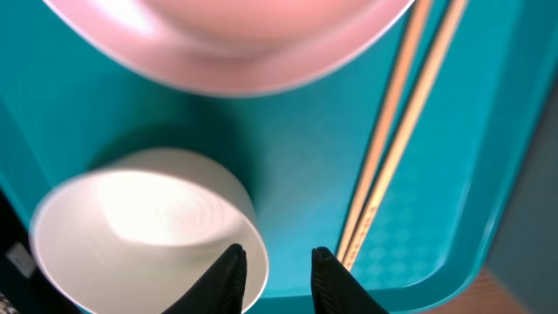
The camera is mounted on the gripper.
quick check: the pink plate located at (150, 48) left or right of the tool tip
Left.
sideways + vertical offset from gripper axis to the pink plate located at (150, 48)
Left: 0.06 meters, then up: 0.06 meters.
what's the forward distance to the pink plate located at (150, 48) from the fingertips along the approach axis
0.07 meters.
